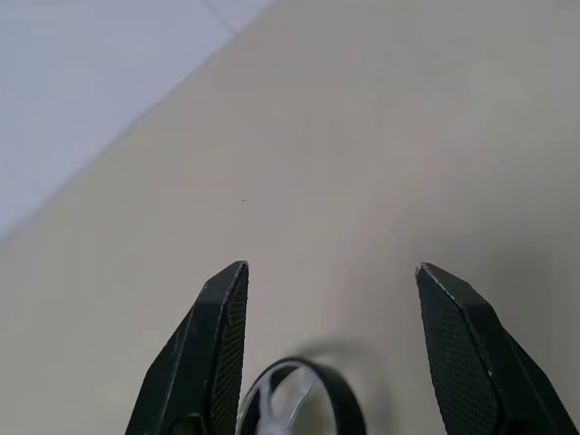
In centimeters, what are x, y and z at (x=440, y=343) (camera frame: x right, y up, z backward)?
(3.2, -2.7, -8.6)

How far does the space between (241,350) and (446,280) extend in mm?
48

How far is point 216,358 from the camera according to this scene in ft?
0.22

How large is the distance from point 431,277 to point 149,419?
66 mm

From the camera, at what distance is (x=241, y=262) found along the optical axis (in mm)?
100

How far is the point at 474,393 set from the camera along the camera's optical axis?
7.0 centimetres

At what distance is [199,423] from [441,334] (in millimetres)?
53

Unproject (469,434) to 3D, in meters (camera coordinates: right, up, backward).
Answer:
(0.032, -0.039, -0.072)

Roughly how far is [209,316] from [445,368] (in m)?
0.05

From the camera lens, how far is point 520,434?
0.06 m

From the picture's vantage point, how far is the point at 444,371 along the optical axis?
8.4 centimetres

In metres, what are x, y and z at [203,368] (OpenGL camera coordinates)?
(-0.014, -0.025, -0.066)

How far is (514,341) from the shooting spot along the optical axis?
0.235 ft

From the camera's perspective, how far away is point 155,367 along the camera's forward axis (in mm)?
69

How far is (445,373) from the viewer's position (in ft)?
0.27

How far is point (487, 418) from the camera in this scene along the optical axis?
6.6cm
